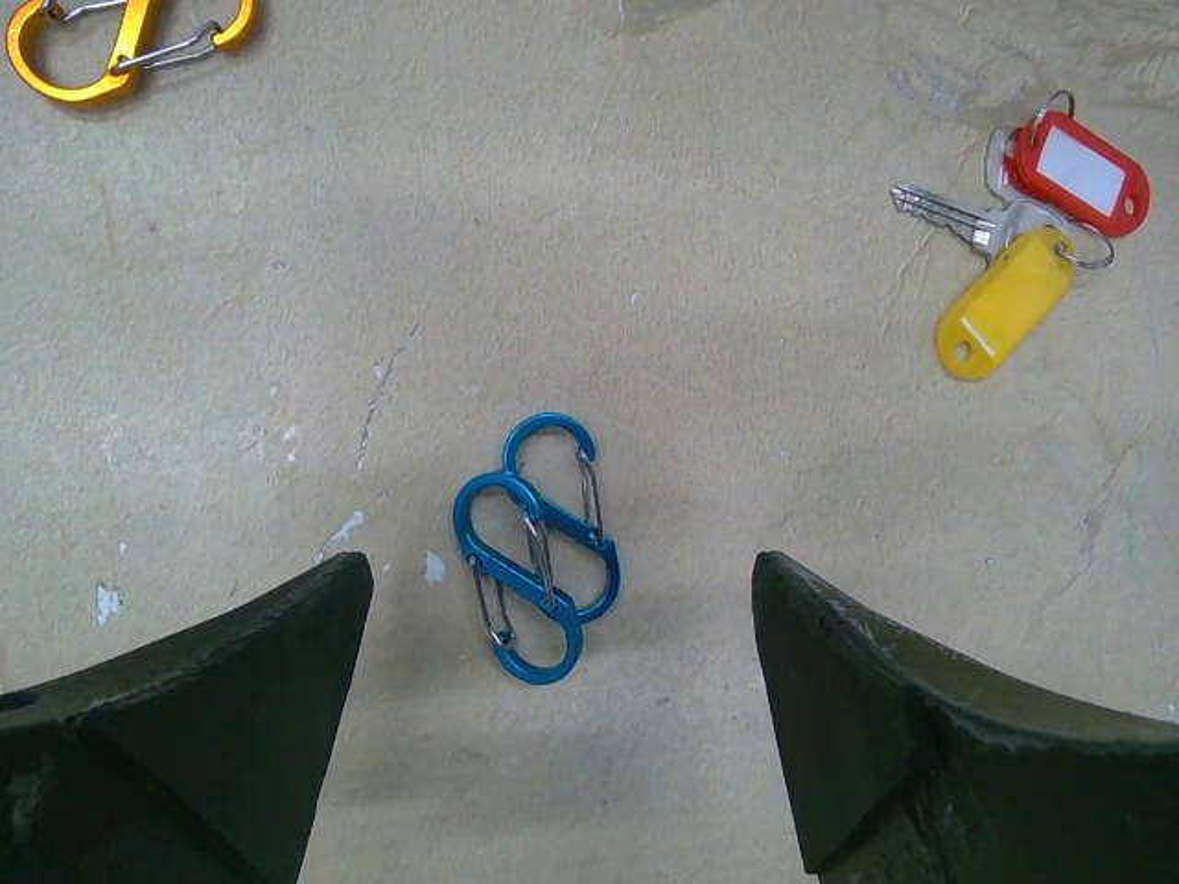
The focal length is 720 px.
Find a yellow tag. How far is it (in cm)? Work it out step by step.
Position in the image: (1021, 286)
Endpoints: (948, 367), (1065, 238)
Size in pixels = √((1065 − 948)² + (367 − 238)²) = 174 px
Actual size ≈ 5.0 cm
Depth = focal length × actual size / size in pixels = 720 × 5.0 / 174 = 20.7 cm
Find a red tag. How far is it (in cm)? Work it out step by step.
Position in the image: (1065, 166)
Endpoints: (1063, 208), (1100, 138)
Size in pixels = √((1100 − 1063)² + (208 − 138)²) = 79 px
Actual size ≈ 2.3 cm
Depth = focal length × actual size / size in pixels = 720 × 2.3 / 79 = 21.0 cm
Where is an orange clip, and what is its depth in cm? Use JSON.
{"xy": [129, 63], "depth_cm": 14.9}
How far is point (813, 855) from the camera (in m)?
0.11
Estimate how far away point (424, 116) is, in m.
0.17
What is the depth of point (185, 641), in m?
0.09
